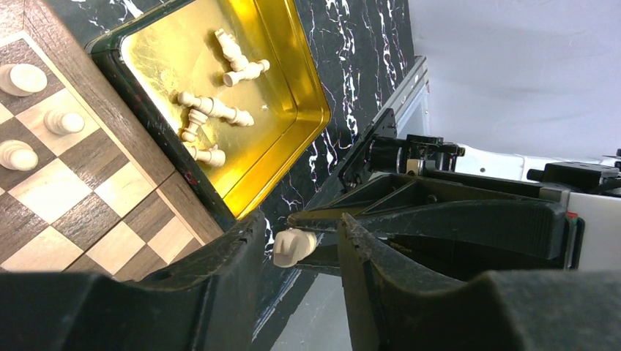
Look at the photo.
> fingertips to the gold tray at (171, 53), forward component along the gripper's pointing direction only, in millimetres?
Around 160 mm
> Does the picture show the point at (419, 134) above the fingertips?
Yes
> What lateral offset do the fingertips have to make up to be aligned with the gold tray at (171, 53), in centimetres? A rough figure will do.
Left: 11 cm
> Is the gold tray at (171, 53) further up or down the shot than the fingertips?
Up
